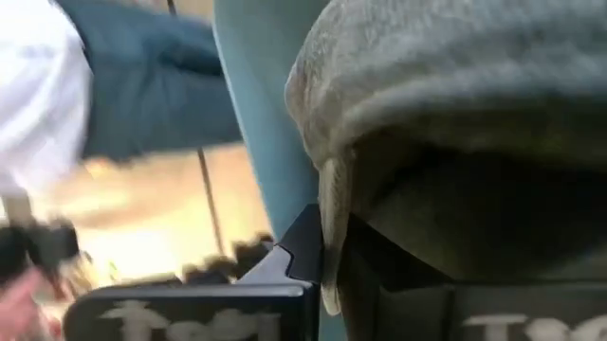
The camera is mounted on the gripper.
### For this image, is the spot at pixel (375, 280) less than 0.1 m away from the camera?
Yes.

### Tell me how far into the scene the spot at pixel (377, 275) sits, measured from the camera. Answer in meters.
~0.062 m.

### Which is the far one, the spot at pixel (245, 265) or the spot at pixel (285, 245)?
The spot at pixel (245, 265).

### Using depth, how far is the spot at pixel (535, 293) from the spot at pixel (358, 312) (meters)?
~0.047 m.

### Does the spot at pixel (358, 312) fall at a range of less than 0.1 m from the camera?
Yes.

